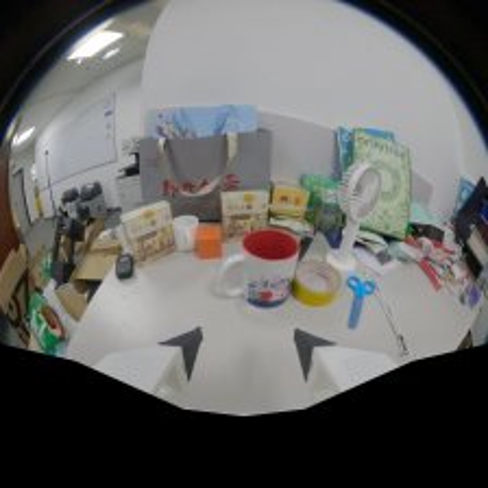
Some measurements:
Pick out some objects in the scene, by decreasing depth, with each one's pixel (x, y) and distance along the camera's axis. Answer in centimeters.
yellow box: [286, 194], 45.7 cm
green book: [391, 216], 40.1 cm
beige box: [242, 212], 38.8 cm
gray paper bag: [190, 175], 38.0 cm
white mug: [186, 227], 36.9 cm
orange cube: [208, 238], 35.9 cm
beige box: [149, 234], 33.3 cm
black car key: [125, 262], 33.1 cm
yellow tape roll: [316, 284], 31.4 cm
white mug: [271, 255], 31.1 cm
blue scissors: [362, 288], 29.2 cm
white handheld fan: [360, 188], 26.8 cm

